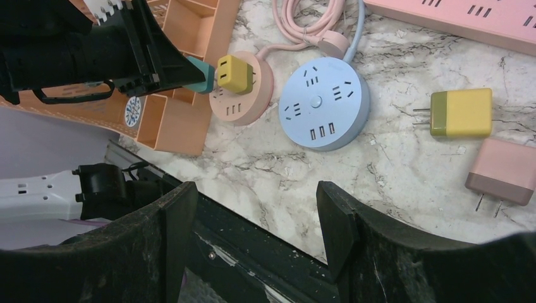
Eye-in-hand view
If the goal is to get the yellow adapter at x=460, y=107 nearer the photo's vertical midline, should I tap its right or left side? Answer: right
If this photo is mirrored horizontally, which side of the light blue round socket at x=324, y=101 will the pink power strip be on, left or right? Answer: left
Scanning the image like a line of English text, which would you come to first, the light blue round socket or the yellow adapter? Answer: the light blue round socket
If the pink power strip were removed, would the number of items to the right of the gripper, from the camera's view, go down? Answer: yes
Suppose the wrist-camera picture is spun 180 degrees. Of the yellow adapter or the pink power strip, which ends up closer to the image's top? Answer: the yellow adapter
